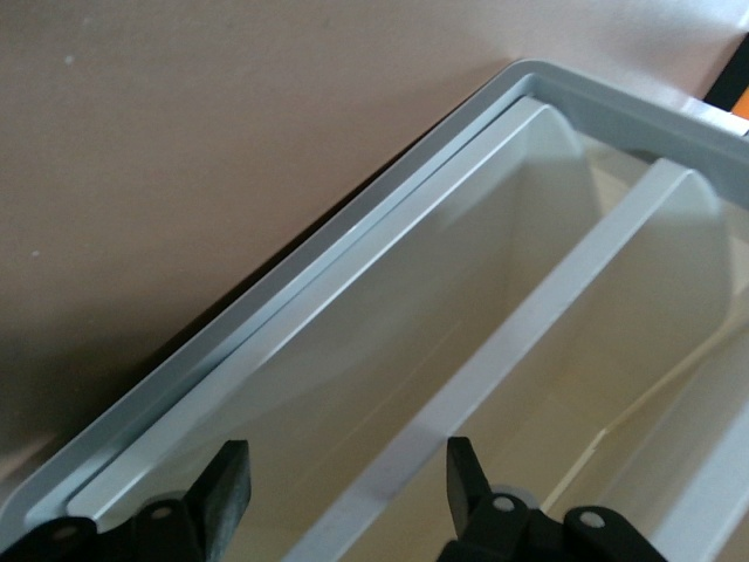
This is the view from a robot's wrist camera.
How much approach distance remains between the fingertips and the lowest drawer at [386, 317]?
5.2 cm
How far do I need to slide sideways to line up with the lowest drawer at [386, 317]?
Right by 1.4 cm
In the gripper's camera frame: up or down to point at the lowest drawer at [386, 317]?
Up
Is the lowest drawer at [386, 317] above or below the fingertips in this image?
Above
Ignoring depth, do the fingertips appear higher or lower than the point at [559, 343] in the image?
Lower
